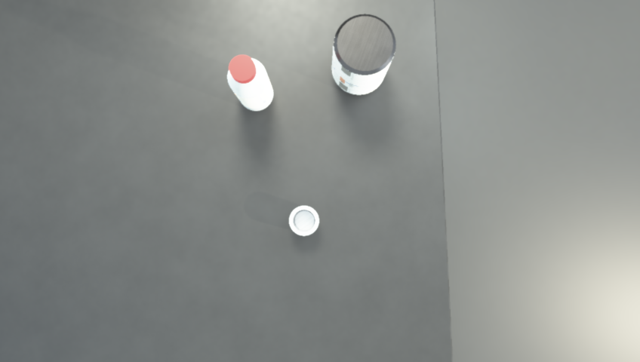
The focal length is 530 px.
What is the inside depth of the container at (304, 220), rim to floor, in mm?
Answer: 23mm.
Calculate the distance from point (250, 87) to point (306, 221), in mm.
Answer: 199mm.
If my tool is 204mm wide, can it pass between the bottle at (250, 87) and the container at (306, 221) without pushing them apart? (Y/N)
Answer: N.
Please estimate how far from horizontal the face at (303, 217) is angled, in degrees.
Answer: 0°.
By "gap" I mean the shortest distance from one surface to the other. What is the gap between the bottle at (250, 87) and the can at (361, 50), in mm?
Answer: 85mm.
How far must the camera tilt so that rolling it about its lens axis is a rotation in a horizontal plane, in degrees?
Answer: 4°.
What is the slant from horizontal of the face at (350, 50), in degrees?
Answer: 0°.
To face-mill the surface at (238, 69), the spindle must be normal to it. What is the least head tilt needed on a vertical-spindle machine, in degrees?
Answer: 0°.
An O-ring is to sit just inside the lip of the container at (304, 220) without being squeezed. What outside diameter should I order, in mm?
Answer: 30mm.
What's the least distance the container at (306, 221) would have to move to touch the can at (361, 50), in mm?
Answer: 166mm.
